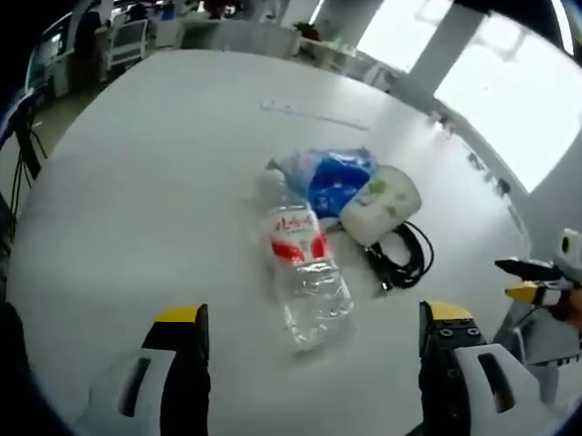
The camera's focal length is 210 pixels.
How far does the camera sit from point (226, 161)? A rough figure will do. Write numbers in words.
twenty-seven centimetres
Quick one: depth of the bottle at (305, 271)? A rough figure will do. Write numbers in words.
fifteen centimetres
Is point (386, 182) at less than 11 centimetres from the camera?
no
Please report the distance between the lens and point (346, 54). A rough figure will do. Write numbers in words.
two hundred twenty-four centimetres
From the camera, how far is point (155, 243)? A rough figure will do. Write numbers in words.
eighteen centimetres
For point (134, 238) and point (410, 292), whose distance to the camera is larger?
point (410, 292)
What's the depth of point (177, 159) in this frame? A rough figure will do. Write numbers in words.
twenty-five centimetres
